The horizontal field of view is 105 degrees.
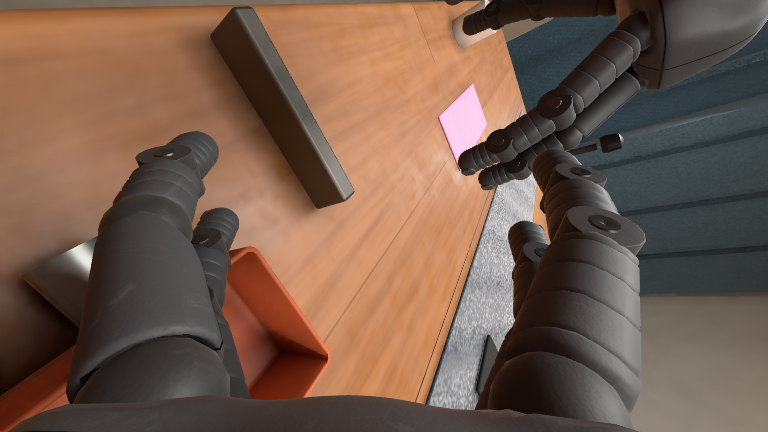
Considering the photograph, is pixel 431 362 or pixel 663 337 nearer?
pixel 431 362

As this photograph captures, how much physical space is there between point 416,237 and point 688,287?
4.442 m

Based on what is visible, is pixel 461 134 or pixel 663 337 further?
pixel 663 337

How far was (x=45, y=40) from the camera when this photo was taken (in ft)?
0.574

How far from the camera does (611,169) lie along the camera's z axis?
3.008 metres

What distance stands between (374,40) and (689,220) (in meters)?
3.951

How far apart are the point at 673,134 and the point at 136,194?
376.9cm

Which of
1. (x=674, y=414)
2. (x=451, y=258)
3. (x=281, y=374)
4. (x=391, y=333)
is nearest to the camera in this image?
(x=281, y=374)

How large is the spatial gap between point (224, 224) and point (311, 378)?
10.6cm

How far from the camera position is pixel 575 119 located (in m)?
0.189

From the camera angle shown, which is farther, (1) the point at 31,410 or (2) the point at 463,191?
(2) the point at 463,191

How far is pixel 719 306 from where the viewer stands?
320.1cm

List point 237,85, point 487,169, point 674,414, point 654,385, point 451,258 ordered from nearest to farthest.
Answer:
point 487,169
point 237,85
point 451,258
point 674,414
point 654,385

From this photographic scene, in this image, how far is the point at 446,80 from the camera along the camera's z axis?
0.707m

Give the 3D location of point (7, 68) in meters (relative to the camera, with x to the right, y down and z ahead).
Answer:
(-0.205, -0.080, 0.161)

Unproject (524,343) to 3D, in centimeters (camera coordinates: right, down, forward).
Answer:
(2.4, 2.2, 5.0)

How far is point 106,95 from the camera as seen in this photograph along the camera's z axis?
193 mm

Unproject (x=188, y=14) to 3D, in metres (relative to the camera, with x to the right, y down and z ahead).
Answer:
(-0.162, -0.167, 0.245)

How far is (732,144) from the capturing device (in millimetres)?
2523

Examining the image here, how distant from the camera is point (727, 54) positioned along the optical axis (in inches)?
5.91

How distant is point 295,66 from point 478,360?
1.849 feet

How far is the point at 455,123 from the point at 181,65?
56.8cm

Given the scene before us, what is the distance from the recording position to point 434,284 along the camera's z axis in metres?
0.489
